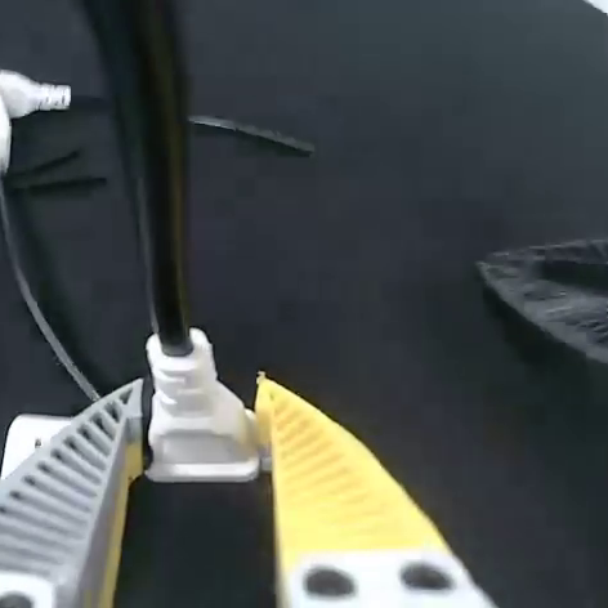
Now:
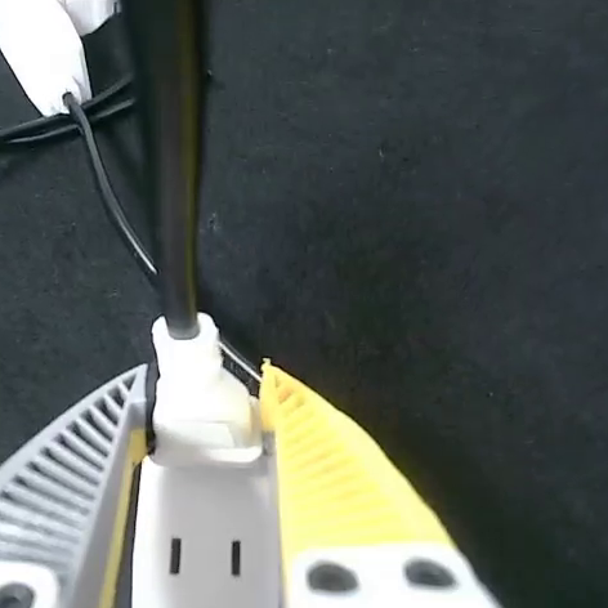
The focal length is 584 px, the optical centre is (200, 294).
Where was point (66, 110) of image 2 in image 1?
out of view
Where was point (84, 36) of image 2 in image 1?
[13, 119]
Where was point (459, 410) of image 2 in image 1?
hidden
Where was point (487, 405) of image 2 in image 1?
hidden
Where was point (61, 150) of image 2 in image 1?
out of view
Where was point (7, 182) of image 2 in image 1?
out of view
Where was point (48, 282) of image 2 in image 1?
out of view
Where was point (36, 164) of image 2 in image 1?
out of view
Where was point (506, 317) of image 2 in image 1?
hidden
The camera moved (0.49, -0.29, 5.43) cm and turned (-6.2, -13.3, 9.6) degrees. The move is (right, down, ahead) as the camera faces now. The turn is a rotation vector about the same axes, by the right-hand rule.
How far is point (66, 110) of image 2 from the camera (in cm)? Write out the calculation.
Same point in image 1: out of view, so can't triangulate
Depth by eye ≈ 20.0 cm
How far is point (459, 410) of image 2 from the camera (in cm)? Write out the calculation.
Same point in image 1: hidden, so can't triangulate
Depth by eye ≈ 14.7 cm
